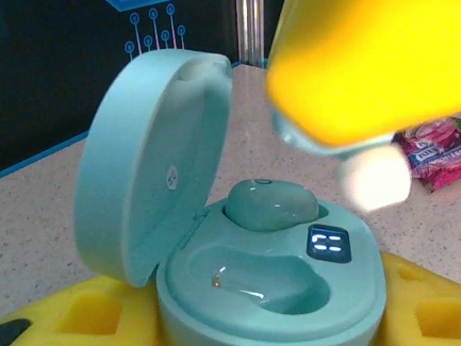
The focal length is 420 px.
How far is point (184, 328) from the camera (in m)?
0.058
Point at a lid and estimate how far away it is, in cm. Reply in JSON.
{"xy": [129, 148], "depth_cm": 5.3}
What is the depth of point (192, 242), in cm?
7.4
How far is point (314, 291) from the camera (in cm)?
6.7
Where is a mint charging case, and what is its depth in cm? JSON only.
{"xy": [261, 308], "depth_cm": 5.9}
